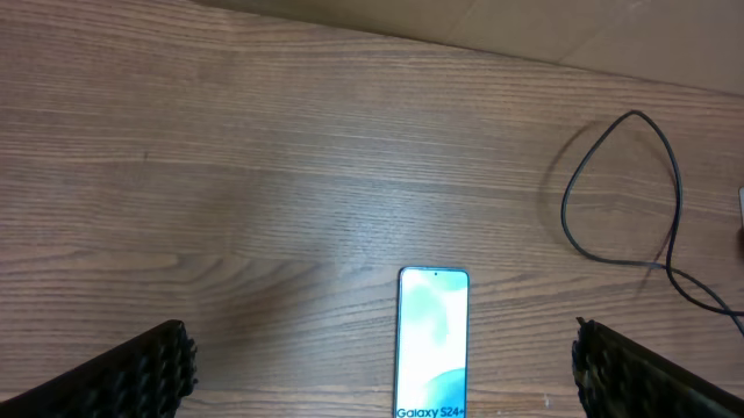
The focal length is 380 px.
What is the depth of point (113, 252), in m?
0.34
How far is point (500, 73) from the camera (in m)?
0.44
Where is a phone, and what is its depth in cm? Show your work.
Position in the image: (433, 294)
Endpoints: (397, 341), (466, 344)
Size in pixels = sqrt((466 - 397)^2 + (344 - 341)^2) = 69 px
Real size: about 7.3 cm
Depth = focal length * real size / size in pixels = 380 * 7.3 / 69 = 40.2 cm
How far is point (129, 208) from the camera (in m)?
0.35
